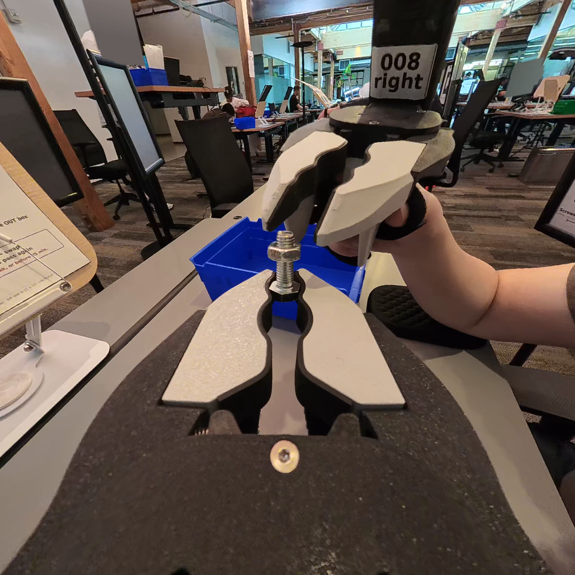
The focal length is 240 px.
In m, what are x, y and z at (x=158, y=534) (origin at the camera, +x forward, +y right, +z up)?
(0.040, -0.021, -0.040)

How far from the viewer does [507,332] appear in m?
0.320

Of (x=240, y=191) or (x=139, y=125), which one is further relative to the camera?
(x=240, y=191)

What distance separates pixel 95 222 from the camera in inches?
101.38

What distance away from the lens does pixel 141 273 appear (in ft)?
1.939

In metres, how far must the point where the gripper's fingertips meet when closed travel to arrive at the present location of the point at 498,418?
0.342

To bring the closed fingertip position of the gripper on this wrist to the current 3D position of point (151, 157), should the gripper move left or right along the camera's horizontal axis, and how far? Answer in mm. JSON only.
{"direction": "left", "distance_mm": 498}

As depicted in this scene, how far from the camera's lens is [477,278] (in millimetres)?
310

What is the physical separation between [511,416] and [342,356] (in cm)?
36.2

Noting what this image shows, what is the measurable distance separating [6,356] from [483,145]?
17.184 ft

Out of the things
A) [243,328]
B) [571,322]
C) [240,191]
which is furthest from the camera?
[240,191]

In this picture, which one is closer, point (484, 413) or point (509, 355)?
point (484, 413)

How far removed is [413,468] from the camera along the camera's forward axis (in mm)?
48

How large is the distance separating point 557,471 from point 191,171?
5.010 m

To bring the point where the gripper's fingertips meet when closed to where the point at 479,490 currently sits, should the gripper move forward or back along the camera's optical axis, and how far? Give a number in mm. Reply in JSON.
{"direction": "back", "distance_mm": 96}

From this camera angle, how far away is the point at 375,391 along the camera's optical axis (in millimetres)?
67

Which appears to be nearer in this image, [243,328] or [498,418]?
[243,328]

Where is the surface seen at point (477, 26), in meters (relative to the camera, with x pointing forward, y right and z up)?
(4.908, 3.860, 5.310)

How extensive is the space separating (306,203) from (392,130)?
0.066m

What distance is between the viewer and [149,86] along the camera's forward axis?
5.713ft

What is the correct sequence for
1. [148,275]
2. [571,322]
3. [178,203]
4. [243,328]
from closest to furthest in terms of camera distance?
1. [243,328]
2. [571,322]
3. [148,275]
4. [178,203]

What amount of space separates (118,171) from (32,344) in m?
3.168

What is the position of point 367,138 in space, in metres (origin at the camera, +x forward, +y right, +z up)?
(0.154, 0.051, 0.095)

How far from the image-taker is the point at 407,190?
0.374 ft

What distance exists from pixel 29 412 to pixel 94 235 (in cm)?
291.8

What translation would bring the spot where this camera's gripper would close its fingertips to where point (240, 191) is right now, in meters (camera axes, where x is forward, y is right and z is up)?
(1.383, -0.298, 0.598)

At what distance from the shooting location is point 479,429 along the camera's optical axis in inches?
11.21
